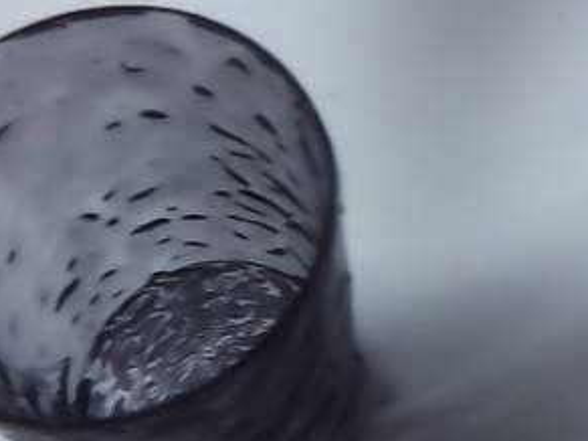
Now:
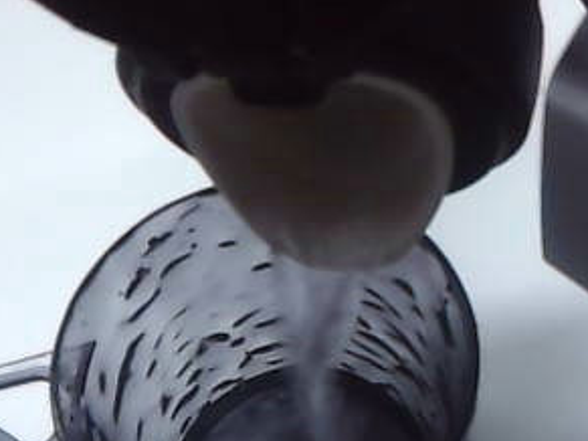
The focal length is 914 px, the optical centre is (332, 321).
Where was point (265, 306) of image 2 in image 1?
[133, 174]
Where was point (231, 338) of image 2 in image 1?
[104, 217]
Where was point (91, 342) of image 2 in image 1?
out of view
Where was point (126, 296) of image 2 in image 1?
out of view
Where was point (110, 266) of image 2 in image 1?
out of view
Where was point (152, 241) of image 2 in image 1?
out of view
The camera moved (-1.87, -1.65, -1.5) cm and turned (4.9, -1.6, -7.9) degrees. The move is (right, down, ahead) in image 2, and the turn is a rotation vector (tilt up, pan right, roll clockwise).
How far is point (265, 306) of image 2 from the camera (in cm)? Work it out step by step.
In image 1: (133, 174)
Lens distortion: small
Without the rotation = (133, 174) rotated by (-4.9, 1.6, 7.9) degrees = (178, 230)
Parallax in x = 178 - 265 = -87 px
Pixels from centre = 178 - 332 = -154 px
Depth = (focal length * move right - pixels from centre * move ahead) / parallax = (914 * (-1.87) - (-154) * (-1.5)) / (-87) = (-1709.18 - 231) / (-87) = -1940.18 / (-87) = 22.3 cm
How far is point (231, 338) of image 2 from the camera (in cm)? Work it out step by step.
In image 1: (104, 217)
Lens distortion: small
Without the rotation = (104, 217) rotated by (-4.9, 1.6, 7.9) degrees = (143, 268)
Parallax in x = 143 - 231 = -88 px
Pixels from centre = 143 - 332 = -189 px
Depth = (focal length * move right - pixels from centre * move ahead) / parallax = (914 * (-1.87) - (-189) * (-1.5)) / (-88) = (-1709.18 - 283.5) / (-88) = -1992.68 / (-88) = 22.6 cm
